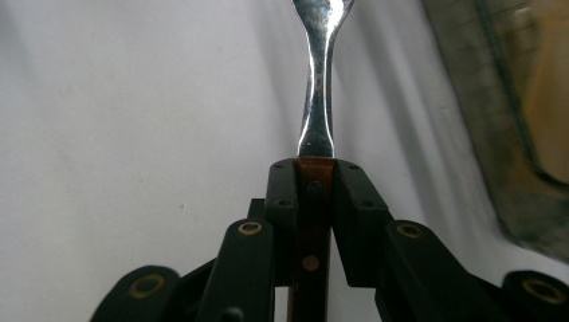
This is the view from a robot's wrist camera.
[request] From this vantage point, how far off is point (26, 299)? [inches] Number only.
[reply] 5
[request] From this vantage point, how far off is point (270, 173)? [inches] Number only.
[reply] 3
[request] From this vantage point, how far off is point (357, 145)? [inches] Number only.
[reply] 5
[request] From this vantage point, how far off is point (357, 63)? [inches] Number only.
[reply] 5
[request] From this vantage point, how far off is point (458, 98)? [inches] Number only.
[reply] 5
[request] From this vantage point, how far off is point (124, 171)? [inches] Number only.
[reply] 5
